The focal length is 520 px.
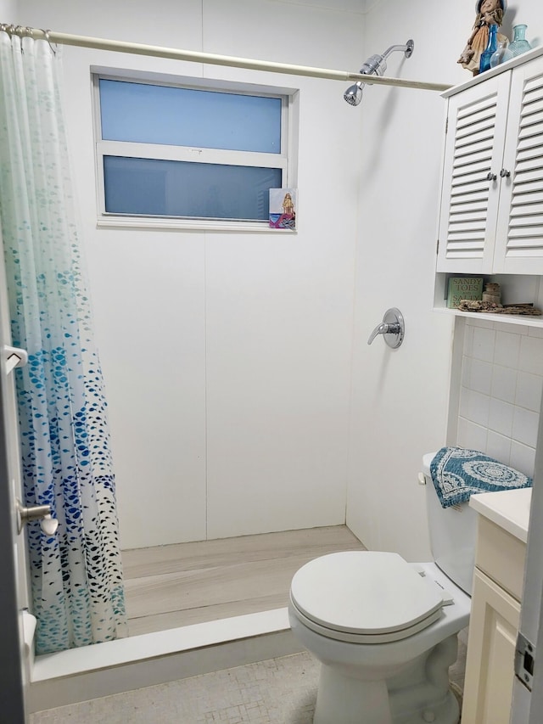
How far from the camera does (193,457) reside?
8.23 feet

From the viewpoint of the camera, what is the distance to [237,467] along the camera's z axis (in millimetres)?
2578

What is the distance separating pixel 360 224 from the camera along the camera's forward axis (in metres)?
2.51

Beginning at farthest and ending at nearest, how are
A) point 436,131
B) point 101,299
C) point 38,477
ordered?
point 101,299 → point 436,131 → point 38,477

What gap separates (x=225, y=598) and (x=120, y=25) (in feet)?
7.78

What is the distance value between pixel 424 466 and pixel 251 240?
1.29 meters

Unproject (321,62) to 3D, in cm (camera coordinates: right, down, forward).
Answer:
(22, -135, 237)

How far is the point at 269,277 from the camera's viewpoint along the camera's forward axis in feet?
8.10

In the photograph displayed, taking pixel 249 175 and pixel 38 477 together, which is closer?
pixel 38 477

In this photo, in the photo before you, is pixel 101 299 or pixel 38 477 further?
pixel 101 299

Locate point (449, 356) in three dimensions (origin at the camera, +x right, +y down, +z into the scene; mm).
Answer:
(641, -18, 1890)

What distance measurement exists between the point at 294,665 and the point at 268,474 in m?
0.94

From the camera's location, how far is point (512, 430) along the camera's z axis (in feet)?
5.30

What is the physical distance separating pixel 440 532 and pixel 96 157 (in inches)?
79.2

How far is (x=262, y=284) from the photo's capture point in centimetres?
246

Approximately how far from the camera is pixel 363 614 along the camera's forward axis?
1.39 metres

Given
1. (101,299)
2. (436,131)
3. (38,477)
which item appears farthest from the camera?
(101,299)

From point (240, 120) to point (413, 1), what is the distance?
85 cm

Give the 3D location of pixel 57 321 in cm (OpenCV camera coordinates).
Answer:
(-66, -13, 161)

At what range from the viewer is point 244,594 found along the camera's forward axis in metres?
2.18

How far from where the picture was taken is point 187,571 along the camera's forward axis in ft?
7.68

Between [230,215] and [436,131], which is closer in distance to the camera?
[436,131]

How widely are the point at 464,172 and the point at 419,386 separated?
85 cm
